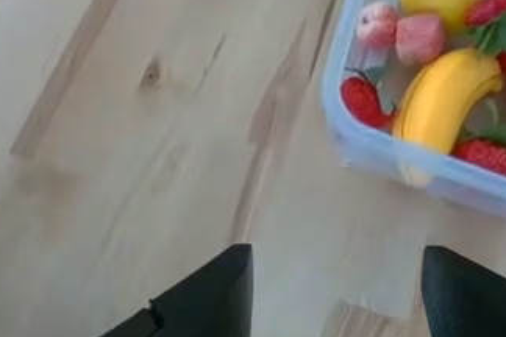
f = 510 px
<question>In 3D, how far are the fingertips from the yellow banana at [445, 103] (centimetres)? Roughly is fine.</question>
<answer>18 cm</answer>
